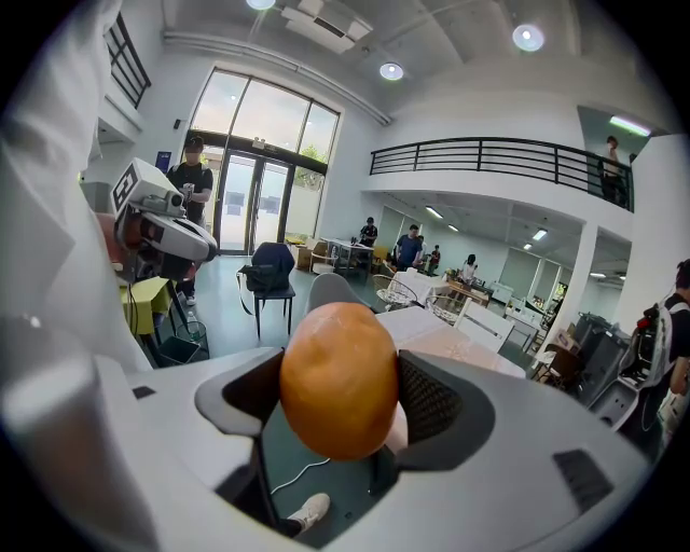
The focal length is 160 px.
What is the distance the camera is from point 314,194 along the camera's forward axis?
13.842ft

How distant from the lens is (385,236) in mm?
5828

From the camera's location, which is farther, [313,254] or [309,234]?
[309,234]

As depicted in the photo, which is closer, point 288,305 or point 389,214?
point 288,305

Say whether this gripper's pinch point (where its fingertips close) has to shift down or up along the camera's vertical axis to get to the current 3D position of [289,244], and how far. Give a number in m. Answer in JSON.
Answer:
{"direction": "up", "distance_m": 0.812}

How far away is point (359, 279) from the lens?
3.946 metres

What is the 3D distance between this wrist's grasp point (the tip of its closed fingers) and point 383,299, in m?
1.663

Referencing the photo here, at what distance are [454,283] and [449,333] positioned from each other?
3272 millimetres

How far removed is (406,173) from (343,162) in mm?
1755

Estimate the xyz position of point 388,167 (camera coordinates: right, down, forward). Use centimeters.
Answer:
(124.1, -294.1, 396.6)

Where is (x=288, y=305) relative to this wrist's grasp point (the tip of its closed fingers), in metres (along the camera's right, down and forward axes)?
(-0.726, 0.370, 1.963)

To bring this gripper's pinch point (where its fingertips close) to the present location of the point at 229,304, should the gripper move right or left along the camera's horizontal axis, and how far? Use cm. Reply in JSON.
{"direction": "left", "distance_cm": 144.1}

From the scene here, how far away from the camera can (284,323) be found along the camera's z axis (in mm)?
1717

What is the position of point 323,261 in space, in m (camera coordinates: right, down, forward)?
(-0.471, -0.289, 3.815)

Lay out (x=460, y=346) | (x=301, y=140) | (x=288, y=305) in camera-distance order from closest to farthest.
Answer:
(x=460, y=346) → (x=288, y=305) → (x=301, y=140)

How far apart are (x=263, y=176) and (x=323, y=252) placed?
7.781 ft

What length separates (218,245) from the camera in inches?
125.29

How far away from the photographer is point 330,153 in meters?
3.915

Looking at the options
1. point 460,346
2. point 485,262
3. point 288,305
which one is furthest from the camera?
point 485,262

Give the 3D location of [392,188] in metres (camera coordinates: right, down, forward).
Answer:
(1.261, -2.200, 3.811)

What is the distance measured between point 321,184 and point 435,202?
3.290m

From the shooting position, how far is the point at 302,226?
170.86 inches

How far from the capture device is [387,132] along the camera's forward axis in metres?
3.933

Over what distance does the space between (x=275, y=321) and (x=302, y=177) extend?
376.0 centimetres

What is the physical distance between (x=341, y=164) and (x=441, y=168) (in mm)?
2561

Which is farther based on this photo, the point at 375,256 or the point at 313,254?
the point at 375,256

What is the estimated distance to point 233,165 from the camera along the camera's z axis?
9.260 feet
